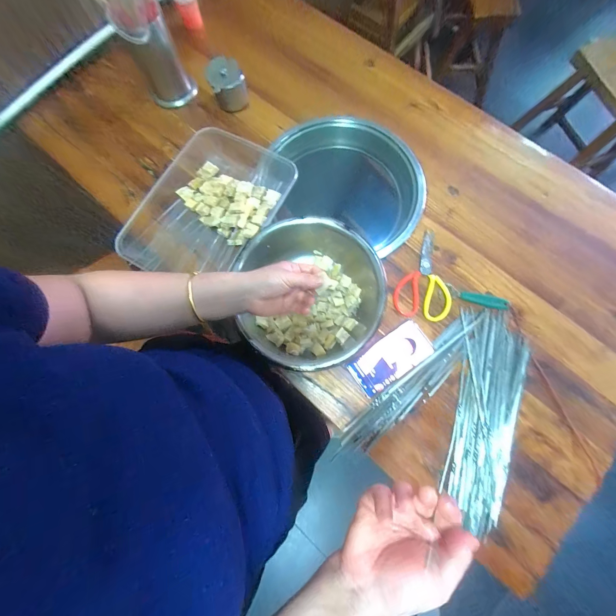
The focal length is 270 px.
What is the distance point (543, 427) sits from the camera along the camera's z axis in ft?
1.628

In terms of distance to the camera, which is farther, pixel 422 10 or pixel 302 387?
pixel 422 10

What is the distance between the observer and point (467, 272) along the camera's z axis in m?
0.565

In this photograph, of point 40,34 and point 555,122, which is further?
point 555,122

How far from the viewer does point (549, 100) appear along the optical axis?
4.002ft

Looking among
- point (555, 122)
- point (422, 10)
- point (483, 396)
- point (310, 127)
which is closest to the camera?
point (483, 396)

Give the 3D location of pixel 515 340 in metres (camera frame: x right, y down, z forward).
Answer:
(0.412, 0.065, 0.529)

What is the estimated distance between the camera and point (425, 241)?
57.9 centimetres

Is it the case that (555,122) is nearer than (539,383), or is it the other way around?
(539,383)

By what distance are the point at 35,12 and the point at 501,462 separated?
60.01 inches

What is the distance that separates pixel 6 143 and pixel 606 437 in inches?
59.36

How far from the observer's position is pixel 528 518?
467 mm

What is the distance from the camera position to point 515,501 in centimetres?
47.7

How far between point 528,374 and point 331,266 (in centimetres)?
44.1

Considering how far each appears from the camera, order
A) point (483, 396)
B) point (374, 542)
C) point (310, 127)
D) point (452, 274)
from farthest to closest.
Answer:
point (310, 127) > point (452, 274) > point (483, 396) > point (374, 542)

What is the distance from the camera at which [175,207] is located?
0.590 m

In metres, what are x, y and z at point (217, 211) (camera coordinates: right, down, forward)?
(-0.191, -0.204, 0.565)

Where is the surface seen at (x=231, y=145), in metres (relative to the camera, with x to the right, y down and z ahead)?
(-0.178, -0.376, 0.618)

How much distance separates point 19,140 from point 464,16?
6.261 ft

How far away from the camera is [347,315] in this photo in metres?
0.538

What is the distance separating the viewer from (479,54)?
132.4cm

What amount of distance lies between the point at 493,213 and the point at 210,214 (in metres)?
0.621

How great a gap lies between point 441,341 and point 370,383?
17.1cm
